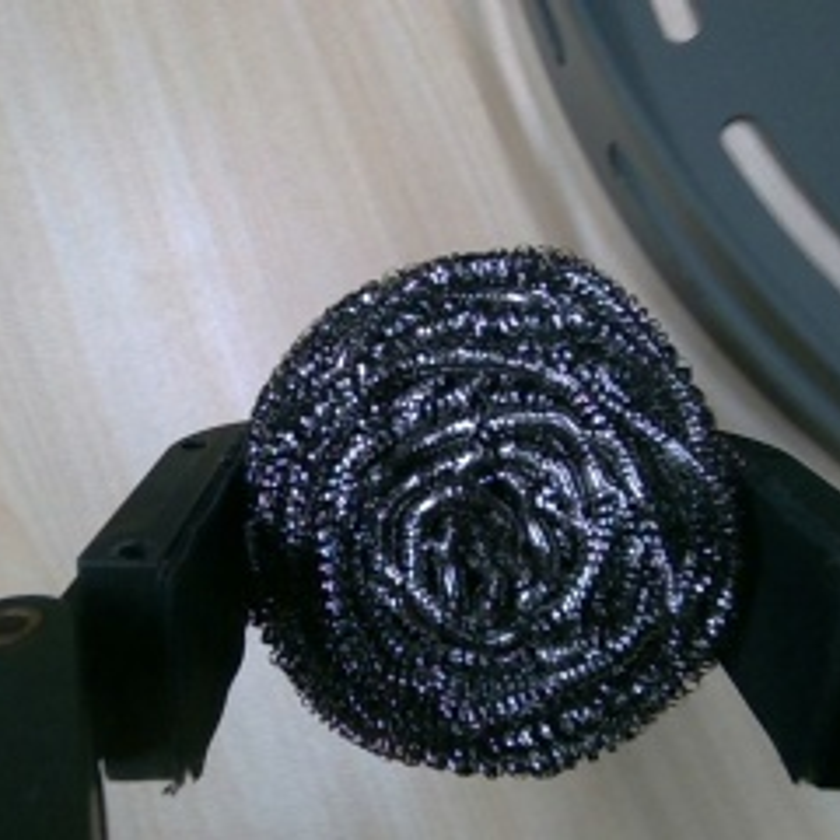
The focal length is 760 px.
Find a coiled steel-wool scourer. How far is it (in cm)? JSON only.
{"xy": [495, 561], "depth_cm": 6.7}
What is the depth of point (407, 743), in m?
0.07
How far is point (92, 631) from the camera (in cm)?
6.4
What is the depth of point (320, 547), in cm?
7.0
